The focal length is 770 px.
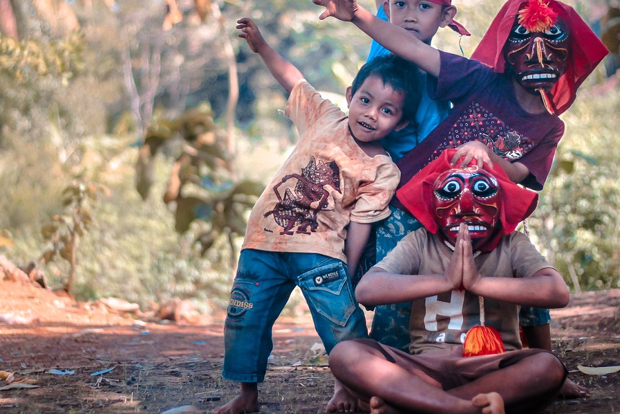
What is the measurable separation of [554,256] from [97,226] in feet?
19.6

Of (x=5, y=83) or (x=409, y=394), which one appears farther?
(x=5, y=83)

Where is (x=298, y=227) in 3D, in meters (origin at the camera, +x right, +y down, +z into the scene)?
(-0.05, 0.08, 2.97)

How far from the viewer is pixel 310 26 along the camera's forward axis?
2284cm

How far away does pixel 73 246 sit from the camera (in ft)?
24.6

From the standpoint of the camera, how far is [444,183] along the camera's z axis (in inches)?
109

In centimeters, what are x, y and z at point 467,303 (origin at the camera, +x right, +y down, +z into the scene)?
(56, 34, 279)

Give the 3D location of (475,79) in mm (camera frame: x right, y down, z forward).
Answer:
(654, -504, 3075)

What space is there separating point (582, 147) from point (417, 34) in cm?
680

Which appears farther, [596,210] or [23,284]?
[596,210]

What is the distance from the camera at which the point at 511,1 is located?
3.16m

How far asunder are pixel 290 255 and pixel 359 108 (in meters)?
0.63

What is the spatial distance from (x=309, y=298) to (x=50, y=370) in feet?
5.19

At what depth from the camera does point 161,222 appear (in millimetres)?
11268

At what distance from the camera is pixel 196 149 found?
27.0 feet

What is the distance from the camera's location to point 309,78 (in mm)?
24118

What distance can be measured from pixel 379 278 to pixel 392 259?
132 mm

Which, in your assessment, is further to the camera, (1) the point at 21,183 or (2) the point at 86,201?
(1) the point at 21,183

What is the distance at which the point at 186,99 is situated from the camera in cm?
2522

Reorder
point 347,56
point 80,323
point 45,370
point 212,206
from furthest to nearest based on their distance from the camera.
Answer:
1. point 347,56
2. point 212,206
3. point 80,323
4. point 45,370

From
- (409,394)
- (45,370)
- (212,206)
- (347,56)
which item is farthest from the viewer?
(347,56)

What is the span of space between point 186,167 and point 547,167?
542cm

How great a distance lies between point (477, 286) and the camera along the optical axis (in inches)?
102
